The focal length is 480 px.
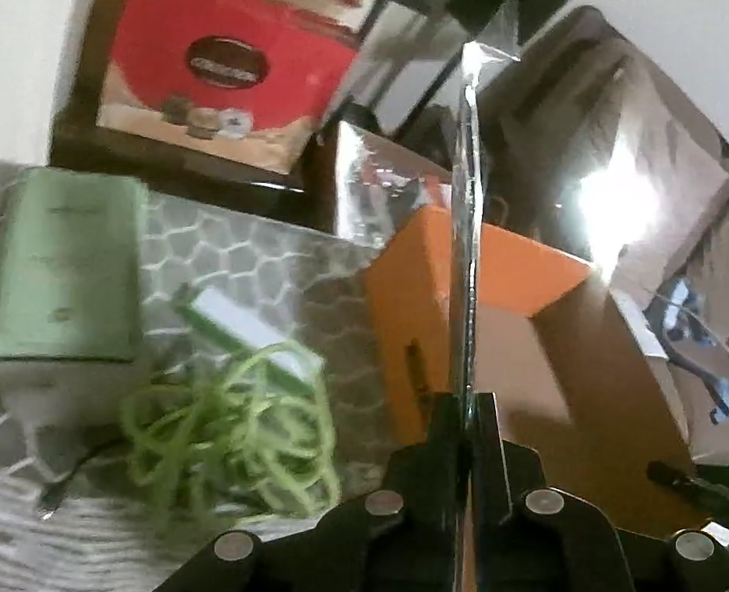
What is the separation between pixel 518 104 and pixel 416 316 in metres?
0.95

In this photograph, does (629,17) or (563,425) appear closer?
(563,425)

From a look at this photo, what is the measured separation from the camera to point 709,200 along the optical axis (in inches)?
43.04

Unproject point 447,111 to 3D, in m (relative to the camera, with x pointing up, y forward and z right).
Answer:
(0.458, 1.120, 0.194)

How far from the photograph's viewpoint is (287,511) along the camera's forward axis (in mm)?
263

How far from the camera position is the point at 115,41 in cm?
49.3

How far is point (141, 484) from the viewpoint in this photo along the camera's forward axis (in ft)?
0.72

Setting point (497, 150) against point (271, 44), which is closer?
point (271, 44)

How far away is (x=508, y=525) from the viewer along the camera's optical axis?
0.07 m

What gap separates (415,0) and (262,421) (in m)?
0.72

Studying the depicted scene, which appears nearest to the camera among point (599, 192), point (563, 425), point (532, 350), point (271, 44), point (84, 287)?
point (84, 287)

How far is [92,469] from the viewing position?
226mm

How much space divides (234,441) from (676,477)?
369 millimetres

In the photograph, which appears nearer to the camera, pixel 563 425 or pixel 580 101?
pixel 563 425

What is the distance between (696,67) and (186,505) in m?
1.52

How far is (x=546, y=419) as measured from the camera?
0.43m

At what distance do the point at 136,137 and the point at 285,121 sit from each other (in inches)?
8.92

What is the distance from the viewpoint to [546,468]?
15.16 inches

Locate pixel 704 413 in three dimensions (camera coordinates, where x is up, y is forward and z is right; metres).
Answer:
(-0.329, 1.033, 0.895)

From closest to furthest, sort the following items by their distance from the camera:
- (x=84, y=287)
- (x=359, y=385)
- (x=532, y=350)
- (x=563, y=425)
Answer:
(x=84, y=287) → (x=359, y=385) → (x=563, y=425) → (x=532, y=350)

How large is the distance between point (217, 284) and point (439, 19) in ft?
3.09

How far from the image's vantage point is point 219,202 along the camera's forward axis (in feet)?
2.38

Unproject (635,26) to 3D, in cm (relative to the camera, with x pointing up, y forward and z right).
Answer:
(71.3, 96.3, 66.8)
